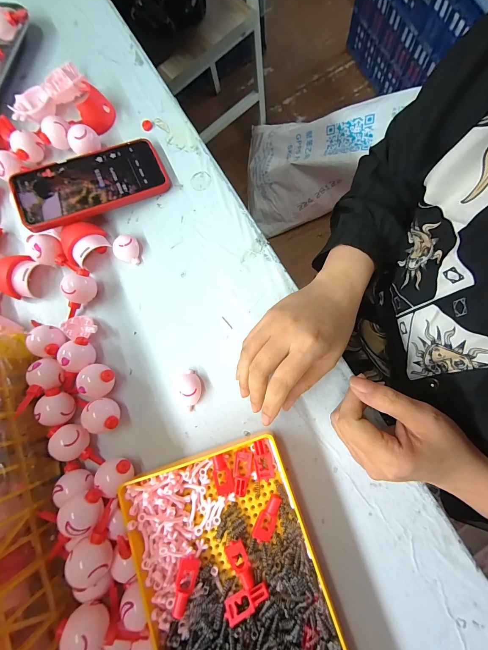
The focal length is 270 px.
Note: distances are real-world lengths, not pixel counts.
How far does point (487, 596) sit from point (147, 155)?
0.558m

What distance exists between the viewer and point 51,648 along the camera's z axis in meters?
0.219

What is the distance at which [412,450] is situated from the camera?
0.193m

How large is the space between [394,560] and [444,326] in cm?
21.3

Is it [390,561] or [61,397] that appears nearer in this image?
[390,561]

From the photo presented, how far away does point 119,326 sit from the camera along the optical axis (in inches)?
12.45

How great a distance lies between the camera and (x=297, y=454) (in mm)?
266

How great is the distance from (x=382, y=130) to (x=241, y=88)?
0.757 m

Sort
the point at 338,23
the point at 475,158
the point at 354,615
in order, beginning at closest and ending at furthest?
the point at 475,158, the point at 354,615, the point at 338,23

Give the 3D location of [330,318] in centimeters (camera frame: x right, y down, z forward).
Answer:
(7.4, -0.5, 23.4)

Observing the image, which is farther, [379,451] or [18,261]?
[18,261]

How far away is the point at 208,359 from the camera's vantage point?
0.972 feet

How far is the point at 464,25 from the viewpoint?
74.3 centimetres

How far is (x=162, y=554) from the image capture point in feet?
0.772

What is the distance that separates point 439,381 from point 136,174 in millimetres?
400

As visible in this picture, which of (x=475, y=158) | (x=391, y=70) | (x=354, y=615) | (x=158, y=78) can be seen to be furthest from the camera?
(x=391, y=70)

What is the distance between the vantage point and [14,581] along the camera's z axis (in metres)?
0.216

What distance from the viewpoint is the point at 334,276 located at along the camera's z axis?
270 millimetres

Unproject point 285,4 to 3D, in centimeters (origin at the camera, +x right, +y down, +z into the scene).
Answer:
(18.2, -142.0, 124.0)

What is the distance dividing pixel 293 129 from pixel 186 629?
1.196m

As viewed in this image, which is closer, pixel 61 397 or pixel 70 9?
pixel 61 397

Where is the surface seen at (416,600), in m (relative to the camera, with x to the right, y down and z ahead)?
(0.150, 0.240, 0.231)

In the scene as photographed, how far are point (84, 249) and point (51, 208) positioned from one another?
0.057 m
